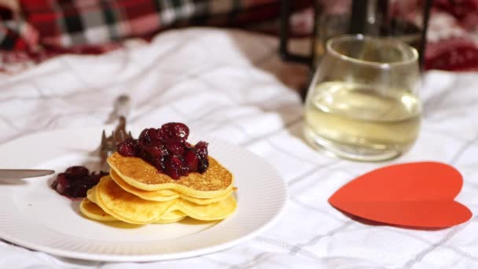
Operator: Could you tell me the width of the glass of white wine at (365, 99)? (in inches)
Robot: 3.7in
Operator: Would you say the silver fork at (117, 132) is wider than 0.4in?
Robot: yes
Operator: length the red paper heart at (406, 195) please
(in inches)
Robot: 4.2in
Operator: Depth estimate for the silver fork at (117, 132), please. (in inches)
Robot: 28.9in
